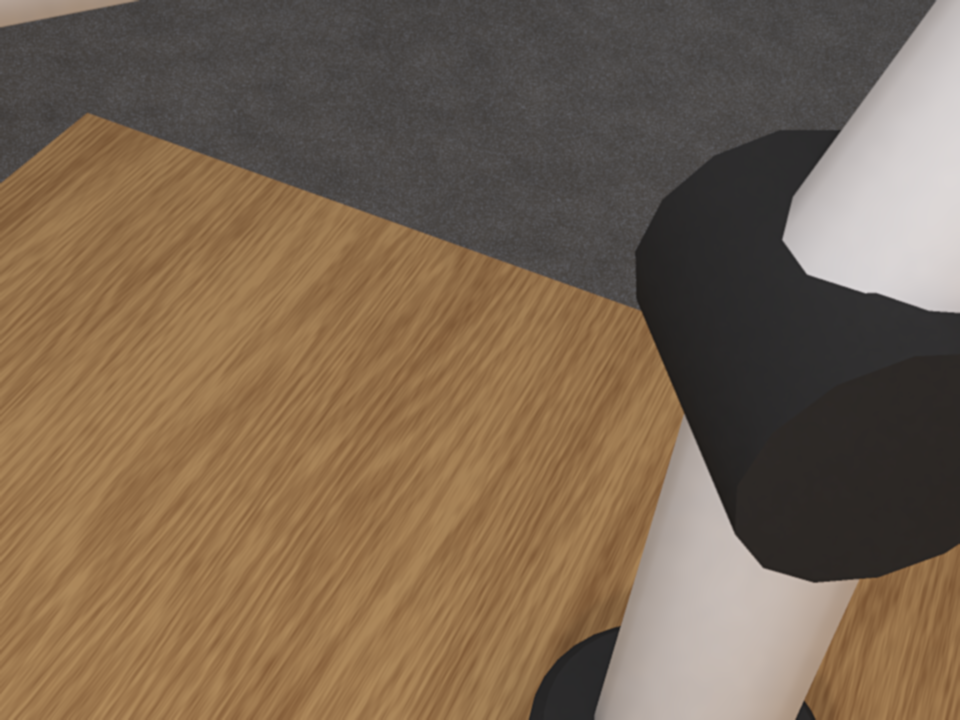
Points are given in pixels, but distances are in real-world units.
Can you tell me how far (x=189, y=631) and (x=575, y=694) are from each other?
134mm

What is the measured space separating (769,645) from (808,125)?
170.4cm

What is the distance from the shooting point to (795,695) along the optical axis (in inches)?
15.36

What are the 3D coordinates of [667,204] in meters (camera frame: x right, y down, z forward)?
(0.044, -0.036, 0.343)

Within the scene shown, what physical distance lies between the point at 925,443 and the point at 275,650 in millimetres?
259

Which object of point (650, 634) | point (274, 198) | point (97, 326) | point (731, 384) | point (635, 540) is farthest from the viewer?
point (274, 198)

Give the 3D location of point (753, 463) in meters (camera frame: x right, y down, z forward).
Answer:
(0.055, 0.021, 0.296)

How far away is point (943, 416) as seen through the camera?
298 mm

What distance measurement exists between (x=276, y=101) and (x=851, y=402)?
1.655 meters

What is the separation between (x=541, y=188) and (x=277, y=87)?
0.378 metres

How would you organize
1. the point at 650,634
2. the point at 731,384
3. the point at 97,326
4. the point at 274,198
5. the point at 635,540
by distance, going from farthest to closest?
the point at 274,198, the point at 97,326, the point at 635,540, the point at 650,634, the point at 731,384

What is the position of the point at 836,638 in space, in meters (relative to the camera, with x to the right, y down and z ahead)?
(0.127, 0.099, 0.522)

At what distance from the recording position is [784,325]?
30.1cm

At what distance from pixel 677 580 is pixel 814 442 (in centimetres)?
8.4

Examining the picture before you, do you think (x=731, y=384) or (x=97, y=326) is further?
(x=97, y=326)

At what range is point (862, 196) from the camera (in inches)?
11.62

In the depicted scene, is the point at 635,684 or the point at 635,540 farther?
the point at 635,540

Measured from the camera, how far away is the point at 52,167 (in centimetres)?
66.9

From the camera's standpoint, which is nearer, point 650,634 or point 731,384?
point 731,384

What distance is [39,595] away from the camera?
49.5 cm

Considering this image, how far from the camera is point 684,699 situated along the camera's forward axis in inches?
15.25

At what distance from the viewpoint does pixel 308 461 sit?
55.4 centimetres

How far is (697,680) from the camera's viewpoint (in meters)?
0.380
